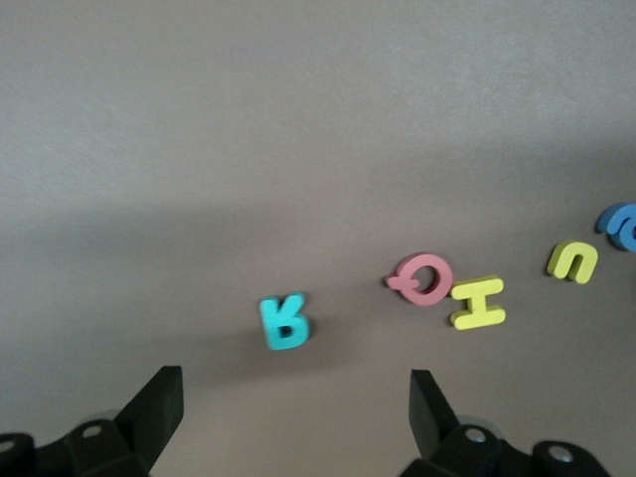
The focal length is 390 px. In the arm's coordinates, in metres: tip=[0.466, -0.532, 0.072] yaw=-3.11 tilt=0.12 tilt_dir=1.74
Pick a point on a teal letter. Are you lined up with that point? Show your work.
Teal letter: at (285, 321)
Spot straight below the gripper: (302, 320)
Gap right in the image ≈ -0.010 m
Gap up in the image ≈ -0.001 m
Image right, in the arm's axes = (cos(yaw), sin(yaw)) = (cos(-3.11), sin(-3.11)) = (-1.000, -0.032)
Image up, in the arm's axes = (-sin(yaw), cos(yaw)) = (0.032, -1.000)
Move = gap right × image right + gap up × image up = -0.010 × (-1.000, -0.032) + (-0.001) × (0.032, -1.000) = (0.010, 0.001) m
Goal = tip + move = (0.466, -0.532) + (0.010, 0.001) = (0.476, -0.531) m
Length of the move = √(0.010² + 0.001²) = 0.010 m
Lined up (within 0.02 m)? 0.010 < 0.02, so yes
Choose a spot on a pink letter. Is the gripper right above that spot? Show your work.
Pink letter: at (421, 279)
Spot straight below the gripper: (302, 320)
Gap right in the image ≈ 0.075 m
Gap up in the image ≈ 0.022 m
Image right, in the arm's axes = (cos(yaw), sin(yaw)) = (cos(-3.11), sin(-3.11)) = (-1.000, -0.032)
Image up, in the arm's axes = (-sin(yaw), cos(yaw)) = (0.032, -1.000)
Move = gap right × image right + gap up × image up = 0.075 × (-1.000, -0.032) + 0.022 × (0.032, -1.000) = (-0.074, -0.024) m
Goal = tip + move = (0.466, -0.532) + (-0.074, -0.024) = (0.392, -0.556) m
Length of the move = √((-0.074)² + (-0.024)²) = 0.078 m
Lined up (within 0.02 m)? 0.078 ≥ 0.02, so no
